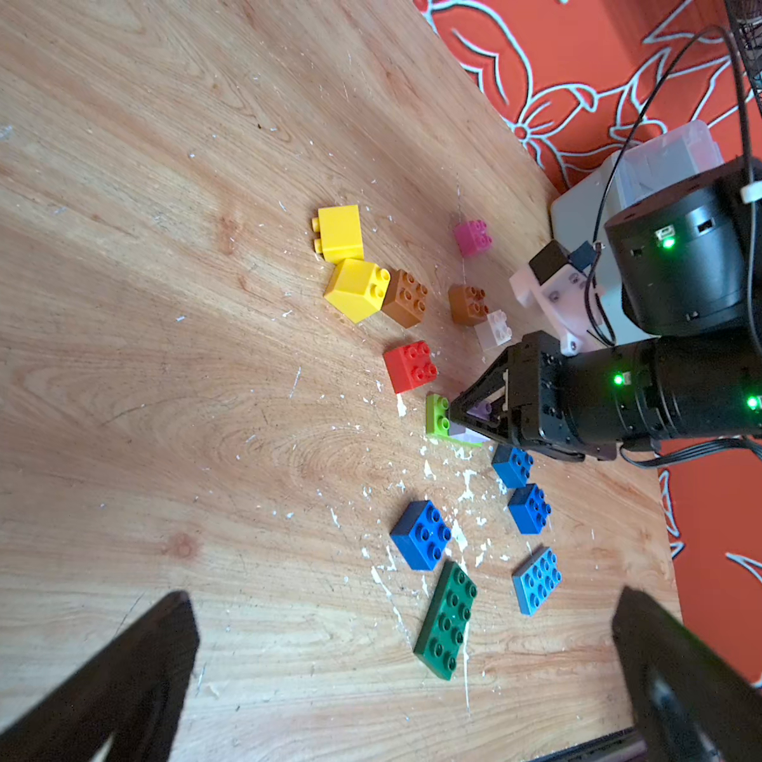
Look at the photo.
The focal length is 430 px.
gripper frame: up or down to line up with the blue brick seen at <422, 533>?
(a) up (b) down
b

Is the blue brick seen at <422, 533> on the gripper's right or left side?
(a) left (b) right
b

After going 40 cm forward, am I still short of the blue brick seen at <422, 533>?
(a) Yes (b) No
b

